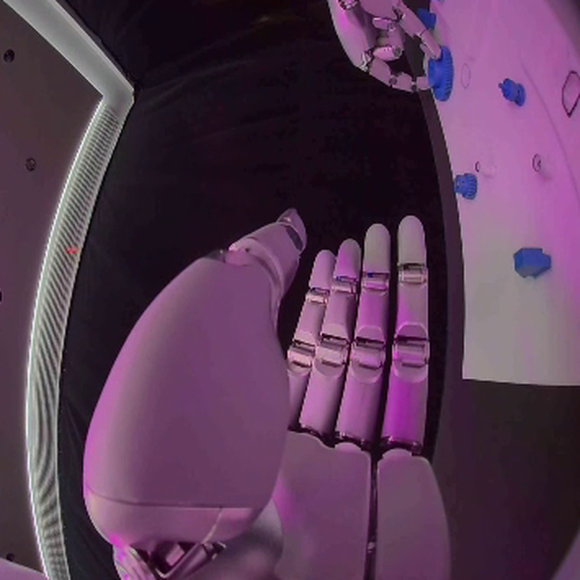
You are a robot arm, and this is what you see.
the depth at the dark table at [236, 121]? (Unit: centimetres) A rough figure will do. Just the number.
83

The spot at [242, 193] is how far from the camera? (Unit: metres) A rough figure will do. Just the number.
0.75

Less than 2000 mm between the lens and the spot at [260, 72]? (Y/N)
Y.

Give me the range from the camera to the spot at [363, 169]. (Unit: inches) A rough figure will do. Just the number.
26

